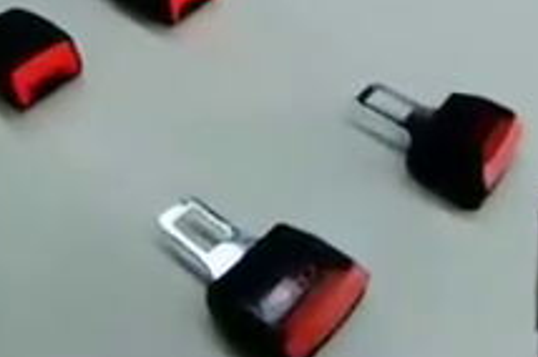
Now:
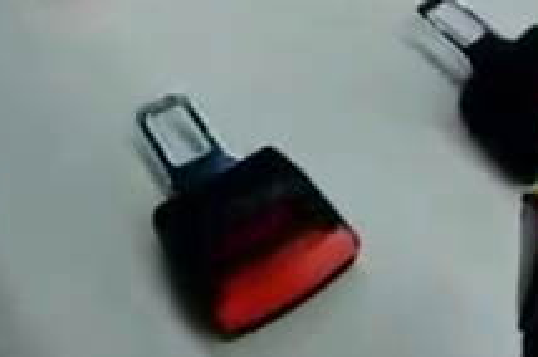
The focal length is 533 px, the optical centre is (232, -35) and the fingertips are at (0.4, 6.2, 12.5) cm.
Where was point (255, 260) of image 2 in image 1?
[299, 305]
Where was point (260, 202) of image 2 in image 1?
[286, 264]
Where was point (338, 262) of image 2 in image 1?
[355, 296]
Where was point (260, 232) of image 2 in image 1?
[294, 286]
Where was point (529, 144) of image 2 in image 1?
[470, 182]
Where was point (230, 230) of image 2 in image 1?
[270, 290]
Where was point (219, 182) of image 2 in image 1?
[249, 257]
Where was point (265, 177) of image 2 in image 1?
[284, 245]
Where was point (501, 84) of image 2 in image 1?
[435, 143]
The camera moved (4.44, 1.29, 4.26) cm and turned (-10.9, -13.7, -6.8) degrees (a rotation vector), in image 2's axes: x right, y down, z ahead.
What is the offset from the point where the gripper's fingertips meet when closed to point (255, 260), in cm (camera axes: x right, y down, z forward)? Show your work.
Match in image 1: (299, 305)
Lens distortion: significant, but it mostly cancels in the depth
Corrected for the turn = (299, 305) rotated by (10.9, 13.7, 6.8) degrees = (387, 201)
Shift in x = 387 - 255 = 132 px
Pixels from centre = 387 - 232 = 155 px
Depth = (focal length * move right - pixels from centre * move ahead) / shift = (533 * 4.44 - 155 * 4.26) / 132 = (2366.52 - 660.3) / 132 = 1706.22 / 132 = 12.9 cm
Right of the camera ~ 0.6 cm
Down from the camera ~ 8.0 cm
From the fingertips = (right, down, depth) - fingertips = (0.6, 8.0, 12.9) - (0.4, 6.2, 12.5) = (0.2, 1.8, 0.4) cm
Would the fingertips close on that exact spot? no
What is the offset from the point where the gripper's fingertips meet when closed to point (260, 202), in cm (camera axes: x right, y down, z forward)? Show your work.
Match in image 1: (286, 264)
Lens distortion: significant, but it mostly cancels in the depth
Corrected for the turn = (286, 264) rotated by (10.9, 13.7, 6.8) degrees = (381, 163)
Shift in x = 381 - 260 = 121 px
Pixels from centre = 381 - 232 = 149 px
Depth = (focal length * move right - pixels from centre * move ahead) / shift = (533 * 4.44 - 149 * 4.26) / 121 = (2366.52 - 634.74) / 121 = 1731.78 / 121 = 14.3 cm
Right of the camera ~ 0.8 cm
Down from the camera ~ 6.9 cm
From the fingertips = (right, down, depth) - fingertips = (0.8, 6.9, 14.3) - (0.4, 6.2, 12.5) = (0.4, 0.7, 1.8) cm
Would the fingertips close on that exact spot? no
